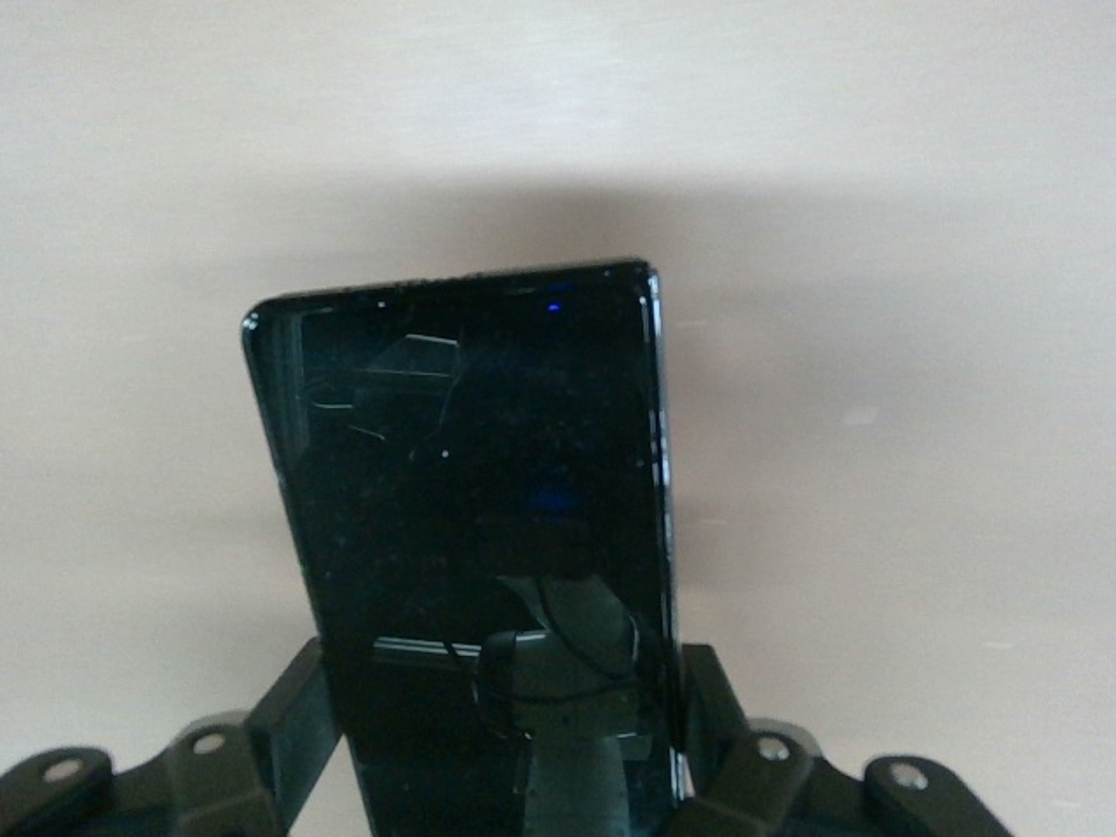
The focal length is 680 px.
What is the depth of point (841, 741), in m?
0.23
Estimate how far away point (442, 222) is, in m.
0.18
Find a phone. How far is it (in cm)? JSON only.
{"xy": [466, 428], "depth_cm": 11.7}
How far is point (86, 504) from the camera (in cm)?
21.3
